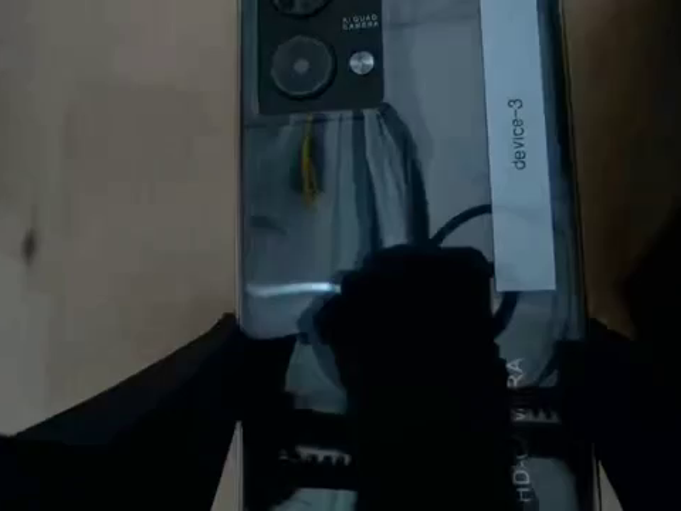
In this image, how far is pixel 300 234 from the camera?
93 millimetres

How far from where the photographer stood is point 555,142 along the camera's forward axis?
0.087 metres

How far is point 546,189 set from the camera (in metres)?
0.086

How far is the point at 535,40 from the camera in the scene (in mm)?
89

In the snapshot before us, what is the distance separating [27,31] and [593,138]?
0.175m

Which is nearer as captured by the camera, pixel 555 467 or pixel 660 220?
pixel 555 467

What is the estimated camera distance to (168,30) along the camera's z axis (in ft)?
0.462

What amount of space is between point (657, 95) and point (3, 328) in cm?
21.1

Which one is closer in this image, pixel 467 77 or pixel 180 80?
pixel 467 77

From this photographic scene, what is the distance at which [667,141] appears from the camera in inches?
5.32

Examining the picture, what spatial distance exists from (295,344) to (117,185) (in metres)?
0.085

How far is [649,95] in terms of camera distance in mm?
137

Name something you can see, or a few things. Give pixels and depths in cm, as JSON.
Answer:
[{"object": "dark phone", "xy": [386, 185], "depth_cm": 9.0}]

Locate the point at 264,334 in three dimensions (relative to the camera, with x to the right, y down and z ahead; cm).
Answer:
(-1.5, 1.6, 9.4)

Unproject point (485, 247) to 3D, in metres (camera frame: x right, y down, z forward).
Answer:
(0.028, -0.001, 0.086)

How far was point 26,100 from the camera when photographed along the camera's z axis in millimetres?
142

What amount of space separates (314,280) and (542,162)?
0.050m
